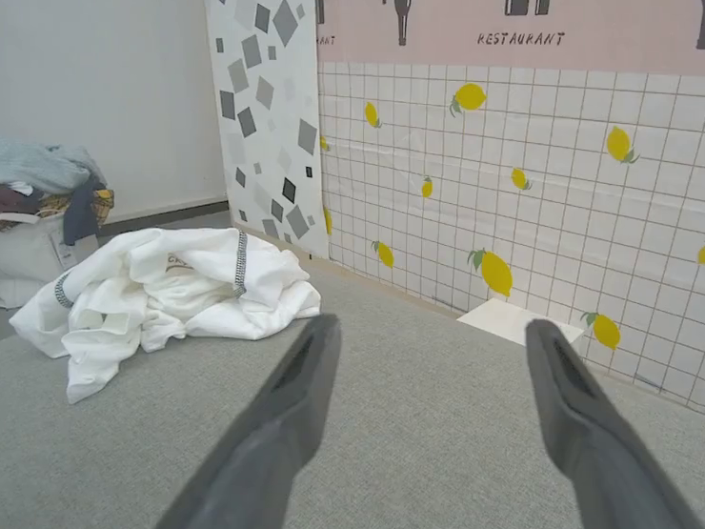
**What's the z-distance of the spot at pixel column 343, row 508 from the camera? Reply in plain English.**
272 mm or so.

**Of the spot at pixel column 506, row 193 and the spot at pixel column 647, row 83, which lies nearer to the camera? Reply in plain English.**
The spot at pixel column 647, row 83.

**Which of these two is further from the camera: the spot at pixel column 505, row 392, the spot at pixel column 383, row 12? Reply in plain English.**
The spot at pixel column 383, row 12 is deeper.

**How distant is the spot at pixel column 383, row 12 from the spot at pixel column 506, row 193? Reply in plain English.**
About 485 mm, straight-line.

